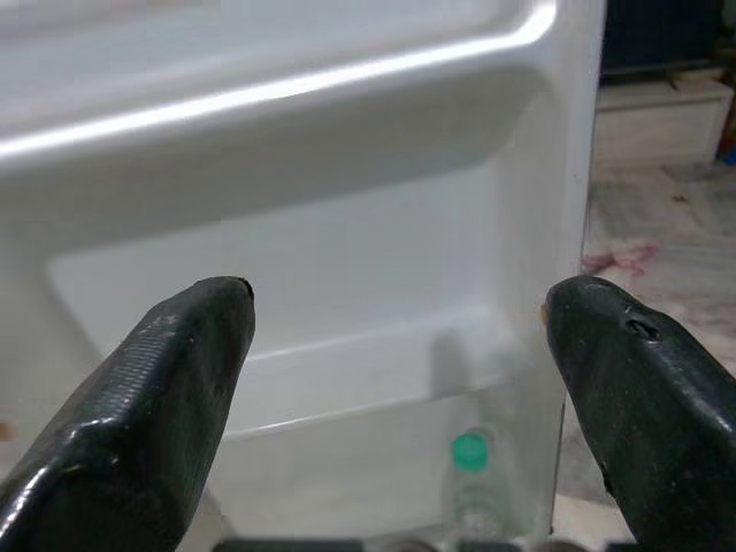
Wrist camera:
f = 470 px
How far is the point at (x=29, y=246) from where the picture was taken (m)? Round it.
around 0.25m
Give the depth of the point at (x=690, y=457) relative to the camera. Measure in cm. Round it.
around 6cm
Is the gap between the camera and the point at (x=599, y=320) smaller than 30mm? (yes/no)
no
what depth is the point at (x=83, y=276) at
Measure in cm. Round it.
around 29cm
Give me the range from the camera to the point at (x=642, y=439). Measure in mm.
around 70mm
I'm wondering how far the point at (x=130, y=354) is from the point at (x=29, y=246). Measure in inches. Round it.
around 9in
